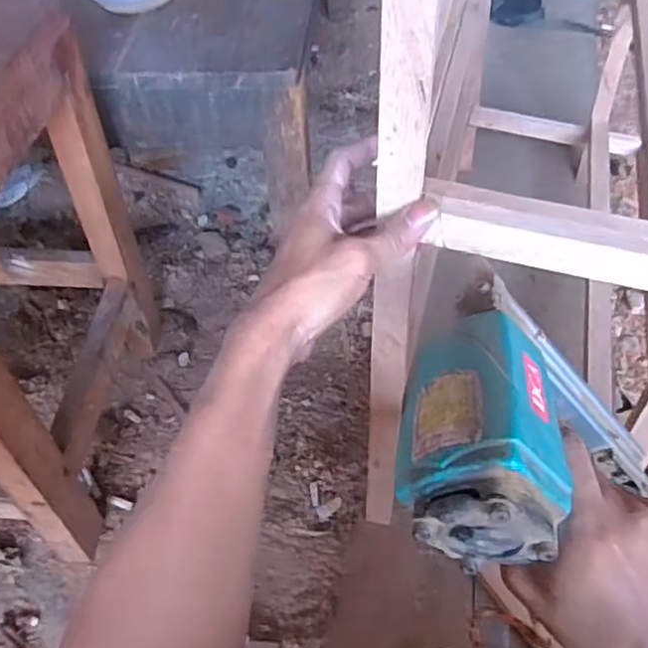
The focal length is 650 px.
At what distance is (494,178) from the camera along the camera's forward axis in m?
1.105

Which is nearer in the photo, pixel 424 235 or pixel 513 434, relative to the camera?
pixel 513 434

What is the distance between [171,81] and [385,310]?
1.456 feet

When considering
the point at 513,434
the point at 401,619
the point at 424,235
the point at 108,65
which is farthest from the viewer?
the point at 108,65

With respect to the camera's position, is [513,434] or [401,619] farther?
[401,619]

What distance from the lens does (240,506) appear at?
12.08 inches

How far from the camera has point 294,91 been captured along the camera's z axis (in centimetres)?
74.5

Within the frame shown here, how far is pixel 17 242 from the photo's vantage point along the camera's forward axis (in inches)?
43.39

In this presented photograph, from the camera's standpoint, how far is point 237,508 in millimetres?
306

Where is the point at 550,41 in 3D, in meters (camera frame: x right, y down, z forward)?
(0.465, -0.581, 1.360)

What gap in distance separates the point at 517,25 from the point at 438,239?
45.51 inches

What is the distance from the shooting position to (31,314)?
3.213ft

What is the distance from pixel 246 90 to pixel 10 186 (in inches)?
24.73

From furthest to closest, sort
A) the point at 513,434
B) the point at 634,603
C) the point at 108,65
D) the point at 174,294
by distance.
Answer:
the point at 174,294 → the point at 108,65 → the point at 634,603 → the point at 513,434

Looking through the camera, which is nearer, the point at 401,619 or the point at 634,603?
the point at 634,603

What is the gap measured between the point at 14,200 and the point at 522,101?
961mm

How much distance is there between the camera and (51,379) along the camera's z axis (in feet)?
2.934

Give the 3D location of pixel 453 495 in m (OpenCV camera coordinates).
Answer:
(0.051, 0.068, 0.256)

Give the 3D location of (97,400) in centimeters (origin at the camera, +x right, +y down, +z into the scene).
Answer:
(-25.2, 8.5, 72.7)

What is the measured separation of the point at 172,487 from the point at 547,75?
4.220ft

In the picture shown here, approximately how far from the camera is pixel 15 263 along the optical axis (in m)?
0.851

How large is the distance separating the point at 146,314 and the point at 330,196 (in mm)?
555

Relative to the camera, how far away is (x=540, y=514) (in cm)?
25.6
